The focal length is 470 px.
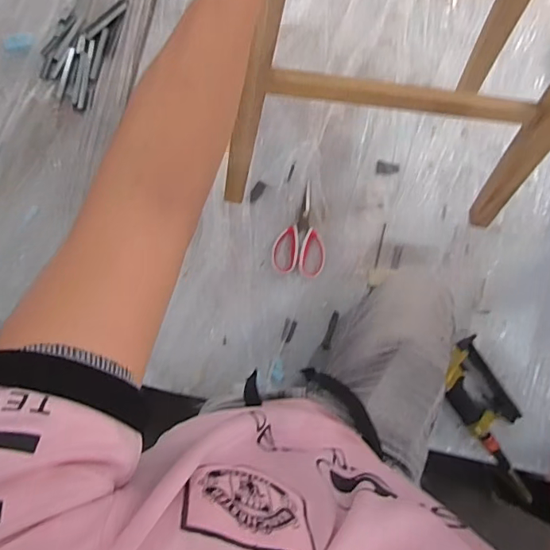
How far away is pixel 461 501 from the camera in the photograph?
1.50 m

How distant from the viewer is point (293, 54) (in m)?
0.92

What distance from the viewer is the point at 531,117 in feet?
2.04

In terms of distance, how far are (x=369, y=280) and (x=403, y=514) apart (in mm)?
634

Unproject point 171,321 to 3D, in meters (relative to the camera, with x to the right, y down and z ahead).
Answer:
(-0.190, 0.085, 0.868)

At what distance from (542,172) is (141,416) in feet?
3.02

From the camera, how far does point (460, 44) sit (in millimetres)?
946

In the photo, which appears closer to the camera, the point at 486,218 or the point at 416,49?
the point at 486,218

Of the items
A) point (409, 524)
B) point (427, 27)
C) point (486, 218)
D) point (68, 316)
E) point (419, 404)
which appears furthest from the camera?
point (427, 27)

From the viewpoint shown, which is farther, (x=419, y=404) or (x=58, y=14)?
(x=58, y=14)

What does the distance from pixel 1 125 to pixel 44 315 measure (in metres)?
0.76

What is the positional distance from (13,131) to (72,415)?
82.6cm

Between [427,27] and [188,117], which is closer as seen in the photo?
[188,117]

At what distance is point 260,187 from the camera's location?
897 mm

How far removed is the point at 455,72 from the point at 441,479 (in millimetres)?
1214

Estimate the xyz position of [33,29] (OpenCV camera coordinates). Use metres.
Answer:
(-0.444, -0.453, 0.870)

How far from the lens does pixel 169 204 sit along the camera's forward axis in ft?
0.99

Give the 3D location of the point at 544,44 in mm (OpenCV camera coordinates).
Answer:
(559, -478, 978)

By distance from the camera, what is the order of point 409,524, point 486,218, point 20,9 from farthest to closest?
point 20,9 > point 486,218 > point 409,524

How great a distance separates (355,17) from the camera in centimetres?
93.3

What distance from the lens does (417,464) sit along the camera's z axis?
0.65m

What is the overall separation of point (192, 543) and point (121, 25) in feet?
3.15

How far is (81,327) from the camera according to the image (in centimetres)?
25.6
